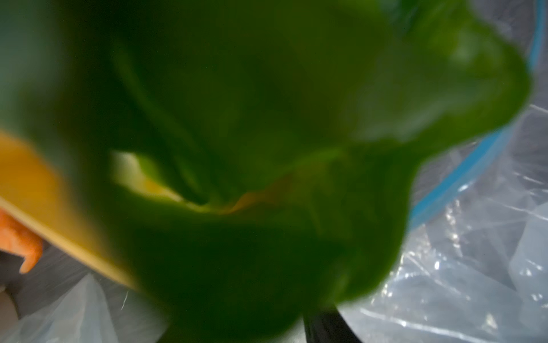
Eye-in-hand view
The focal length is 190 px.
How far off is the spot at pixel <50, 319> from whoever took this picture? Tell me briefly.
It's 24.7 centimetres away.
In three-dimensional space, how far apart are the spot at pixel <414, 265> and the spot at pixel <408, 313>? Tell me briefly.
The distance is about 3.0 centimetres.
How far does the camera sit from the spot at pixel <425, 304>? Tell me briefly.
I'd estimate 12.1 centimetres.
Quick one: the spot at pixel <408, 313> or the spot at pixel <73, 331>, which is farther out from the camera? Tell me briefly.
Probably the spot at pixel <73, 331>.
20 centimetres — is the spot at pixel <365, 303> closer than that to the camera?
Yep.
